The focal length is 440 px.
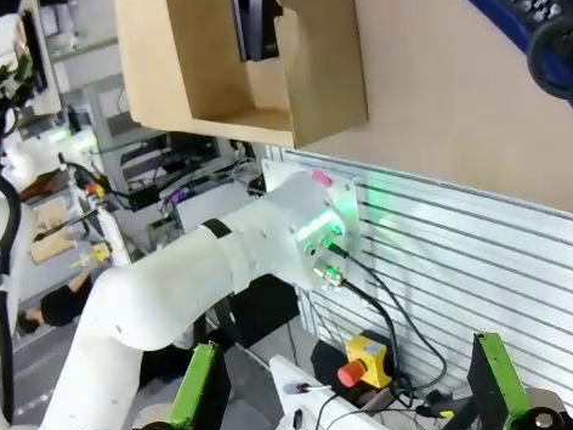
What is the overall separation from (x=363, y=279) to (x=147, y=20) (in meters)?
0.490

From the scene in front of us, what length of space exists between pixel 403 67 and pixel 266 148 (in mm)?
417

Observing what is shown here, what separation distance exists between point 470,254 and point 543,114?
0.296m

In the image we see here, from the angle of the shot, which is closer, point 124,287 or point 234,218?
point 124,287

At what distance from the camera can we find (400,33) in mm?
328

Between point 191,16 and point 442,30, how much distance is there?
247 millimetres

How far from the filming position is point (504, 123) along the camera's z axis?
11.64 inches

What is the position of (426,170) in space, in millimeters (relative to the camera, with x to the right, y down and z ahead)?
(121, -39, 371)

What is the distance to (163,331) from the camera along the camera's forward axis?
1.600 feet

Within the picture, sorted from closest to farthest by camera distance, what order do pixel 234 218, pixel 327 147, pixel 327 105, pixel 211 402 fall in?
pixel 211 402
pixel 327 105
pixel 327 147
pixel 234 218

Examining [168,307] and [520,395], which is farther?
[168,307]

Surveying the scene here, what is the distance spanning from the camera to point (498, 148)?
0.309 meters

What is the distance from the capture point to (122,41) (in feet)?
1.633

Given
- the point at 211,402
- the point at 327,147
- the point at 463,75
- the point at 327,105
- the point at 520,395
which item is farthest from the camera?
the point at 327,147

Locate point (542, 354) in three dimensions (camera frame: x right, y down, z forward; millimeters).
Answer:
(335, 181, 496)

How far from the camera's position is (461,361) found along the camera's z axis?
609 mm

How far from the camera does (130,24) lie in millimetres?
468

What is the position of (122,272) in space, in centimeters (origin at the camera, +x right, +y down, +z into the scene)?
(-20.2, 6.8, 51.7)

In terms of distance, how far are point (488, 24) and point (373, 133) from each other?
15.2 centimetres

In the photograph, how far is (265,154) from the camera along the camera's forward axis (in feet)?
2.453

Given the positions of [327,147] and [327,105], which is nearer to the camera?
[327,105]

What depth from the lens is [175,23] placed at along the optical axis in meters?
0.408

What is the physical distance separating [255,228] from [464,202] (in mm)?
280
